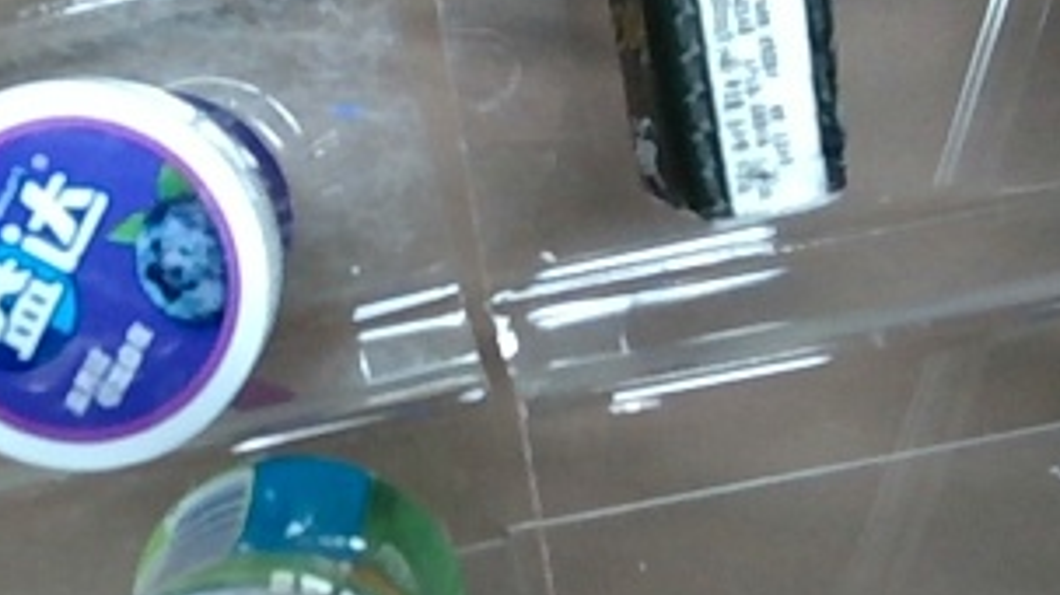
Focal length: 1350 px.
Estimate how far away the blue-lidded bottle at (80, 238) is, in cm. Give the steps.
Actual size ~ 5.4 cm
Edge pixels: (80, 82), (80, 470)
Size in the image = 470 - 82 = 388 px
Depth = focal length * actual size / size in the image = 1350 * 5.4 / 388 = 18.8 cm
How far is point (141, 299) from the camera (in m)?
0.185
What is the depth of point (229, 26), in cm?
34.1
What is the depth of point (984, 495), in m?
0.360
